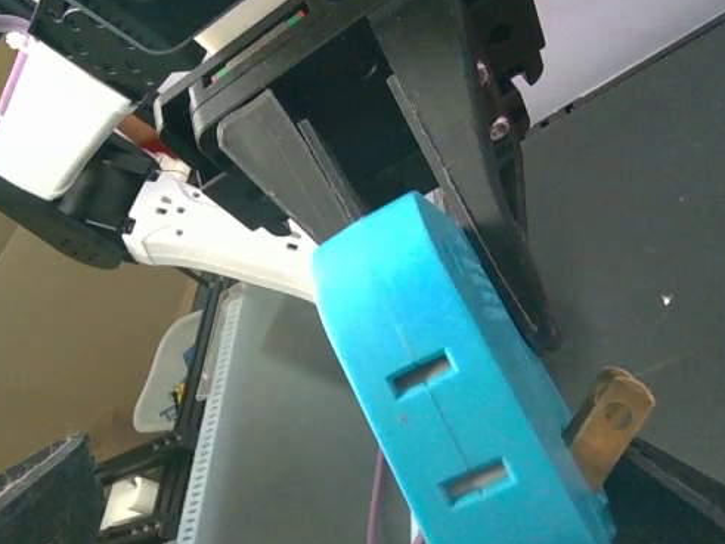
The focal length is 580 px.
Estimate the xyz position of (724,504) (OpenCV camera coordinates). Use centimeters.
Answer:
(4.3, 2.7, 7.0)

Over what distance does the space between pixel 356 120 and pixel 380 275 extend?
93 mm

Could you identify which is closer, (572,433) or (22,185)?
(572,433)

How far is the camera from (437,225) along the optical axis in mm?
80

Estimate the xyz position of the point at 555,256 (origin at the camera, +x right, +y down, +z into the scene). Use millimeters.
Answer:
(173, -14, 528)

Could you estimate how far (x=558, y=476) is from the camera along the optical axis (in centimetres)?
6.2

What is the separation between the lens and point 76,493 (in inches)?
3.36

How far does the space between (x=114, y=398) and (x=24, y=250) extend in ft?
3.242

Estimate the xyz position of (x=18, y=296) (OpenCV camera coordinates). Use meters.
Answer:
(-1.836, 0.130, 2.972)

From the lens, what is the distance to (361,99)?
0.487 ft

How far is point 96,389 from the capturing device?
9.459 feet

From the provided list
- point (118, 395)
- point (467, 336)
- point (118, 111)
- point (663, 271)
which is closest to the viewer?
point (467, 336)

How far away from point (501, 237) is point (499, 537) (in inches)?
2.52

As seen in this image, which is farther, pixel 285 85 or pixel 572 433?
pixel 285 85

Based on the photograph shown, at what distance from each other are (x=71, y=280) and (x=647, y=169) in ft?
10.313

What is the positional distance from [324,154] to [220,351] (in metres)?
0.799

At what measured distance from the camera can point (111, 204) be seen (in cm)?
42.6

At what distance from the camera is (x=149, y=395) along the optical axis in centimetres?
144.2

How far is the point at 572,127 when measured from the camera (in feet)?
1.946

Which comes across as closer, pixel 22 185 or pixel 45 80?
pixel 45 80

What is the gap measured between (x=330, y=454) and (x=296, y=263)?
26.6 cm

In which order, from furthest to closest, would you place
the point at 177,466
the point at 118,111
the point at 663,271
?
the point at 177,466 > the point at 663,271 > the point at 118,111

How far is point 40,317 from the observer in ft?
9.688
